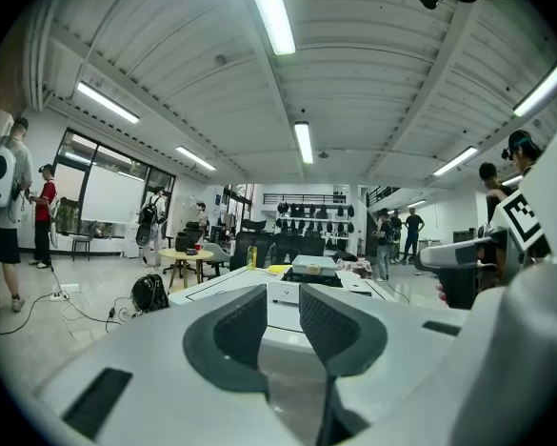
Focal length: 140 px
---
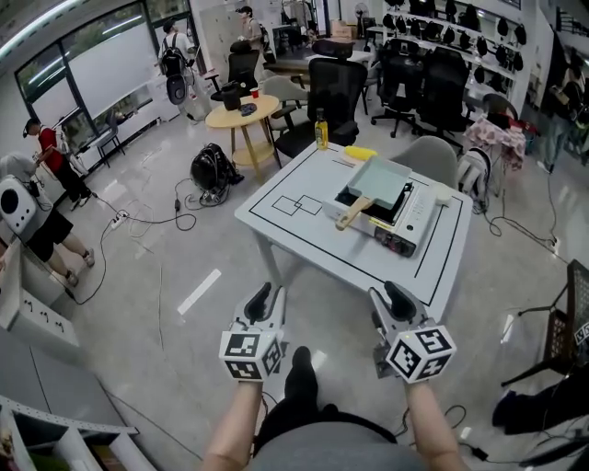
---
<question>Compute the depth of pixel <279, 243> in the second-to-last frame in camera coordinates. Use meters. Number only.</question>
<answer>2.54</answer>
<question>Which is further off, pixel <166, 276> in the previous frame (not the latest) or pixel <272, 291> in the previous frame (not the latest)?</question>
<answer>pixel <166, 276> in the previous frame (not the latest)</answer>
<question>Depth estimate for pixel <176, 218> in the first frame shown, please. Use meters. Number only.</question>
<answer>3.66</answer>
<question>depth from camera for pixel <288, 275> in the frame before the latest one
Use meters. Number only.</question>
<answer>0.50</answer>
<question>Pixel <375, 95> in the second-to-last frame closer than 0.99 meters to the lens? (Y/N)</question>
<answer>N</answer>
